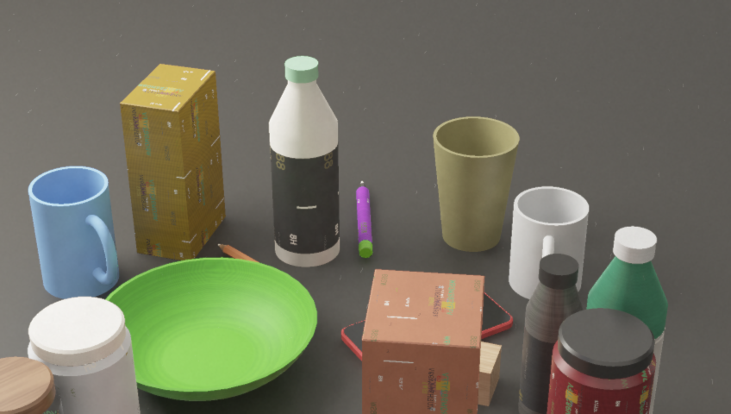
Work out how far pixel [216, 281] is from the camera's viewpoint.
Options: 67.6 centimeters | 117.8 centimeters

117.8 centimeters

At what distance from the camera does pixel [178, 134] appear?
Options: 59.7 centimeters | 117.8 centimeters

117.8 centimeters

The bottle at pixel [304, 170] and pixel [342, 176]: which is further from the camera?
Options: pixel [342, 176] | the bottle at pixel [304, 170]

pixel [342, 176]

